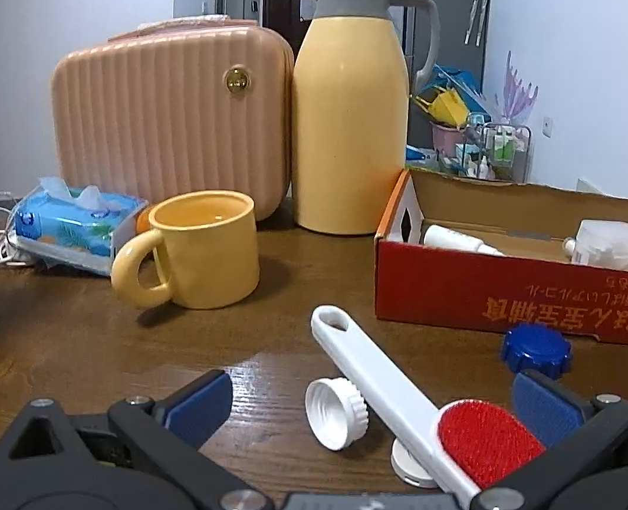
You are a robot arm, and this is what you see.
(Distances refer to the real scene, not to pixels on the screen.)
Prompt: What is the direct line distance between the point at x=618, y=51 and the point at x=237, y=78? Round it. Don't use digits.
Response: one hundred thirty-four centimetres

Prompt: Am I right that the point at x=177, y=262 is closer to the camera than the point at x=177, y=0, or not? (Y/N)
Response: Y

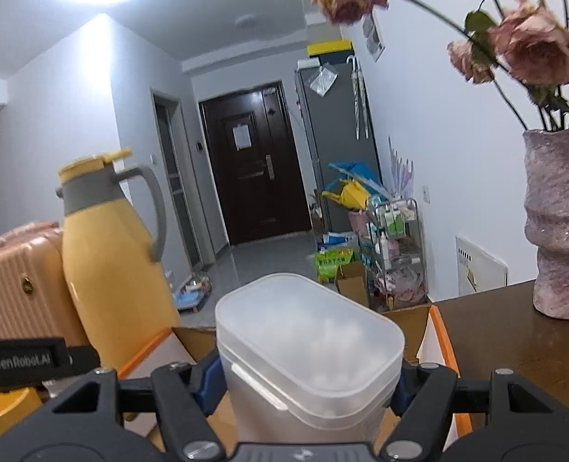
Prompt: What is the direct line distance between the point at x=35, y=290 and the point at x=308, y=14? Round it. Don't use digits.
Response: three hundred eighty centimetres

Prompt: Am I right that the point at x=480, y=437 is closer to the camera than the point at x=199, y=243, or not? (Y/N)
Response: Y

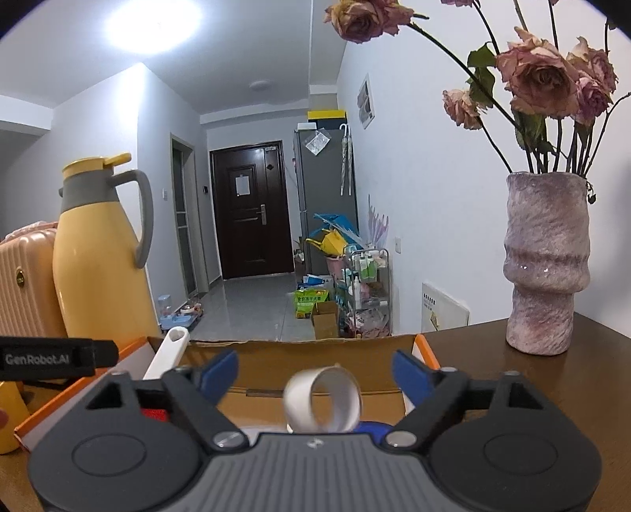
Prompt: What is the direct line distance between the point at x=520, y=328 and the point at x=514, y=203? Round it. Don't use digits.
Response: seventeen centimetres

Prompt: Am I right that the point at x=489, y=124 is closer to the camera than the point at x=358, y=161, or not? (Y/N)
Response: Y

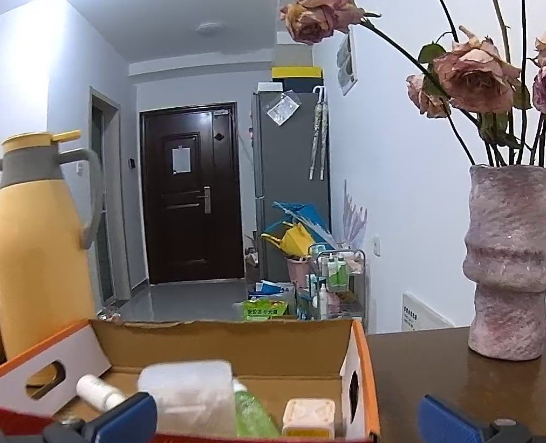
Prompt: What is the direct line distance between the point at x=52, y=130 and the point at x=158, y=313? Round it. Don't use digits.
Response: one hundred eighty-eight centimetres

Prompt: Am I right that the point at x=52, y=130 is closer to the camera than the point at x=123, y=181, or not? (Y/N)
Response: Y

